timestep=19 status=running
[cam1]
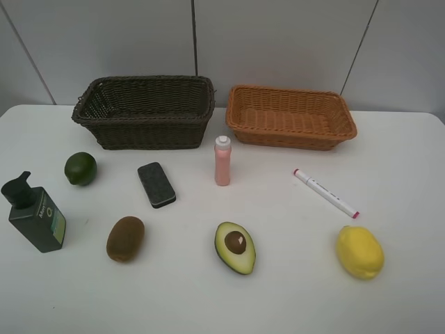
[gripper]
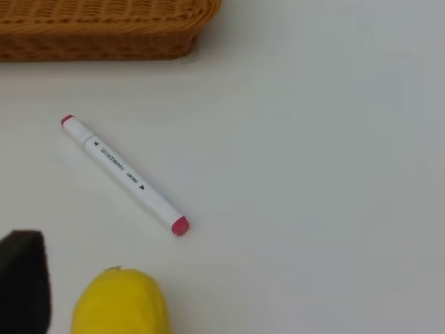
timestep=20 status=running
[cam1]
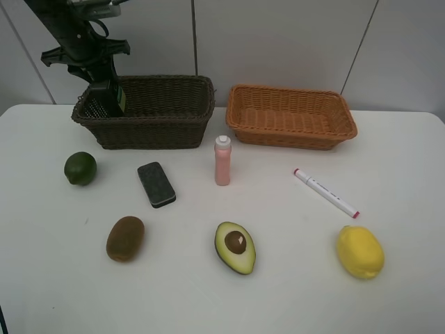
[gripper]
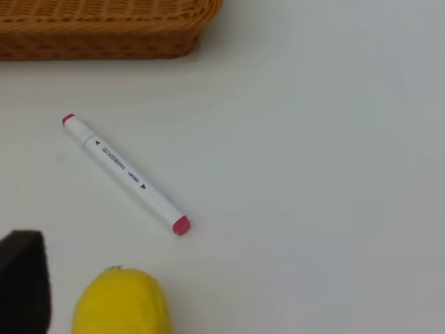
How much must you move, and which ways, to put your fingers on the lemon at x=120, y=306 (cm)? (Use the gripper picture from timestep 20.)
6.8 cm left / 15.9 cm down / 16.6 cm forward

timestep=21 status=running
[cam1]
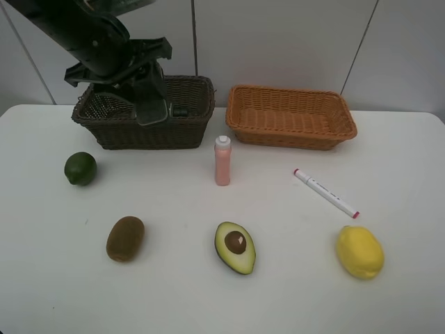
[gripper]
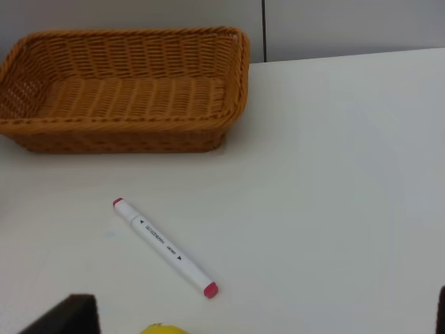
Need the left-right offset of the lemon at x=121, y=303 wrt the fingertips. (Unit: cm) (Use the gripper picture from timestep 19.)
6.8 cm left

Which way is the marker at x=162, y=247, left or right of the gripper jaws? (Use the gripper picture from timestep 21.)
left

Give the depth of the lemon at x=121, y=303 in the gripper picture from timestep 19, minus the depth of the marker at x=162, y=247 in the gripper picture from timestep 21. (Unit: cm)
-10.1 cm

